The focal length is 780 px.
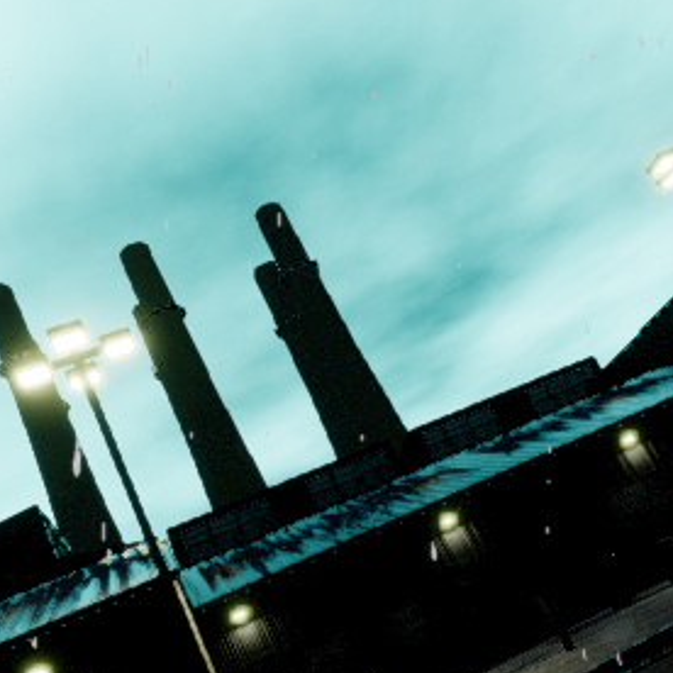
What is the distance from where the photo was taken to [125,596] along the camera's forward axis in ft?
56.7

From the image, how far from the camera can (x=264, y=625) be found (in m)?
28.7

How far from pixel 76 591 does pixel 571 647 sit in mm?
12420

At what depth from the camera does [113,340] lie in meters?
16.6

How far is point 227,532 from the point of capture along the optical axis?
3342cm

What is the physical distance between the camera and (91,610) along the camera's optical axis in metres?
17.0

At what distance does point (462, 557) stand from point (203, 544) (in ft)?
36.5

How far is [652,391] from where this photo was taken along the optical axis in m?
31.3

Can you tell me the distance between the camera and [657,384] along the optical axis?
32.5 meters

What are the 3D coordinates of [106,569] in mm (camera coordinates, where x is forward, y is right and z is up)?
(21403, -6477, -6675)

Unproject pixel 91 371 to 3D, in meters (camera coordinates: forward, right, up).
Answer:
(17.16, -5.30, -0.92)

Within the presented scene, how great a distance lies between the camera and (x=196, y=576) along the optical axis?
27454mm

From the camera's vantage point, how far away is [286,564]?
24321 millimetres

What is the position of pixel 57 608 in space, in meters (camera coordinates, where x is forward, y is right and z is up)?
(18.21, -6.72, -6.64)
